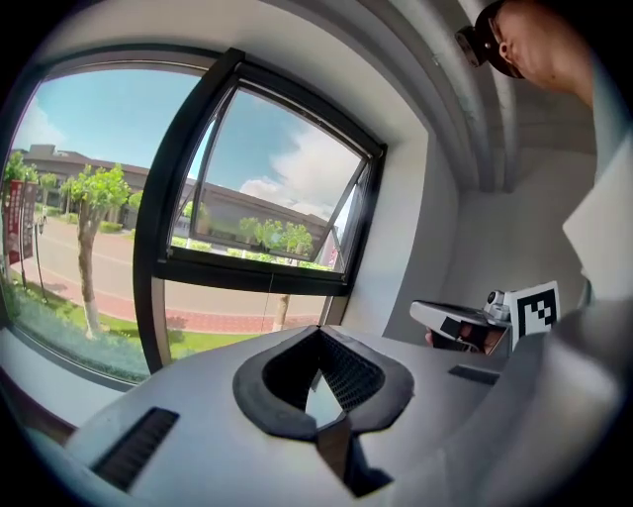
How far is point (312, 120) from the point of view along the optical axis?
22.11 inches

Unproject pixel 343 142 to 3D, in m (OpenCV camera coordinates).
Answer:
(0.140, -0.594, 0.680)

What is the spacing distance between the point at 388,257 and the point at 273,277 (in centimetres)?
51.5

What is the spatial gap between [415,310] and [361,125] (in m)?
0.913

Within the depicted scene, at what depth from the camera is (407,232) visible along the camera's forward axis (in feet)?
1.935

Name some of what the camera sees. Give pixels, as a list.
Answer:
- window [262,271]

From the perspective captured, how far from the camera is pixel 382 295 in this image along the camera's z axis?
64.1 centimetres

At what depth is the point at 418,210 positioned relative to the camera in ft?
1.833

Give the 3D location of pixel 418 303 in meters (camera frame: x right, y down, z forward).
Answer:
(0.134, 0.065, 0.170)

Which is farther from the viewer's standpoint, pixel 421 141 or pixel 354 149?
pixel 354 149

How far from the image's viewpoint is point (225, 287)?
0.507m

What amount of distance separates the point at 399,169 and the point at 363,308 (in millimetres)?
737

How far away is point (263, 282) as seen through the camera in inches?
22.79

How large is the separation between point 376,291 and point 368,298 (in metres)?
0.057

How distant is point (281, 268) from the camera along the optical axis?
2.047ft

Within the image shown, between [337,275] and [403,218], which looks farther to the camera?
[337,275]

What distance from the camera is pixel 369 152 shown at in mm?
717
